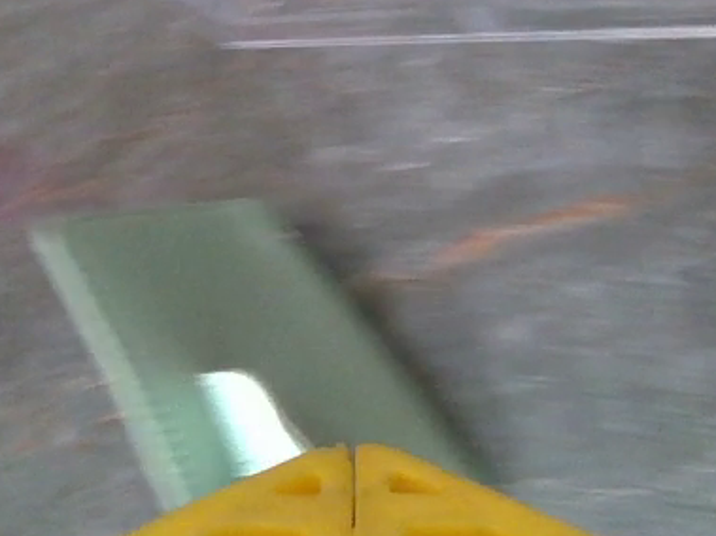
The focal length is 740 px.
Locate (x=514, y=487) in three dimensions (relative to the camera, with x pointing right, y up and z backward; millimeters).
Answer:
(39, -54, -187)

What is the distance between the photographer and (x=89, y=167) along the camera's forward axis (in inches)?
11.38

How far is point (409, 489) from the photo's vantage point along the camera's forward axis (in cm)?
8.3

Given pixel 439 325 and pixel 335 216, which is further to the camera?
pixel 335 216

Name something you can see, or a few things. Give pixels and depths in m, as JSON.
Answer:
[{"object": "holder", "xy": [203, 308], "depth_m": 0.174}]

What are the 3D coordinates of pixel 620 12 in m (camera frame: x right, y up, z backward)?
(0.067, 0.065, -0.182)

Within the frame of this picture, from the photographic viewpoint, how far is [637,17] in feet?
0.590

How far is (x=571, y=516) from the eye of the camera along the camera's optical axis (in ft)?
0.587

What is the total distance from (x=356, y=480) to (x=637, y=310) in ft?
0.375

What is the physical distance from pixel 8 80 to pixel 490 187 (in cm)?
24.1

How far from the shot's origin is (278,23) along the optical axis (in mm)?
243

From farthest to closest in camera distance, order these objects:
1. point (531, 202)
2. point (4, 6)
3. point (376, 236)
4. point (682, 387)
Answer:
point (4, 6) → point (376, 236) → point (531, 202) → point (682, 387)

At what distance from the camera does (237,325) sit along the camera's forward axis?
178mm

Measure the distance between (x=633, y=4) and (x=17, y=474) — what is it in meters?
0.272

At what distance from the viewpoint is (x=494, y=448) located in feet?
0.625

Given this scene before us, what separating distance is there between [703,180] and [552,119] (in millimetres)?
40

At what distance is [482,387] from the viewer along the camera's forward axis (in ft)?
0.635

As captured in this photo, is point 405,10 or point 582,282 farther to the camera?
point 405,10
